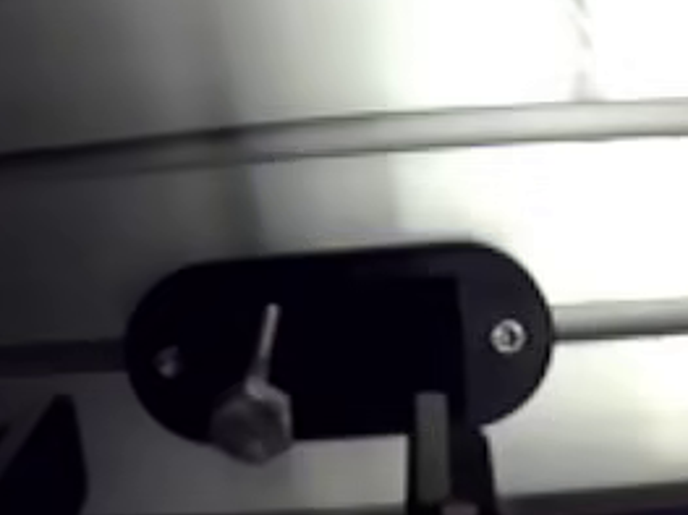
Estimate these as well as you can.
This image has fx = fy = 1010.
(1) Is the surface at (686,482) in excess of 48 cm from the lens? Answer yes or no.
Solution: no
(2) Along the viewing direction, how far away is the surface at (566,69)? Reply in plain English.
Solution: From where the picture was taken, the surface at (566,69) is about 23.3 cm away.
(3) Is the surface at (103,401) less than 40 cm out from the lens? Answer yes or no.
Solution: yes
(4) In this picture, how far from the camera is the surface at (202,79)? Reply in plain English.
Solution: The surface at (202,79) is at a depth of 24.0 cm.
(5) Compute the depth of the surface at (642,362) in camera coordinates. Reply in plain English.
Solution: The picture puts the surface at (642,362) at a depth of 24.5 cm.
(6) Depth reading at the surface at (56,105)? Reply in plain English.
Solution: The surface at (56,105) has a depth from the camera of 24.4 cm.
